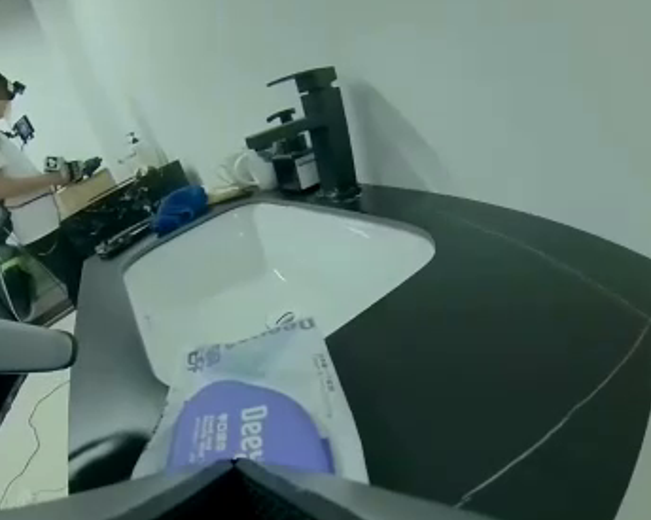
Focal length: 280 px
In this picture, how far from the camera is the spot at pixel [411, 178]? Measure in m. 0.414
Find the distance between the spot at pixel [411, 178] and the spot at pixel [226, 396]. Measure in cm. 38.0
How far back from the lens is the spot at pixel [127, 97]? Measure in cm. 112.7
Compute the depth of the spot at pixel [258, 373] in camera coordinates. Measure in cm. 13.9
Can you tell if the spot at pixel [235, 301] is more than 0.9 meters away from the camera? No.
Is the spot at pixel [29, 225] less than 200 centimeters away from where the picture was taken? Yes.
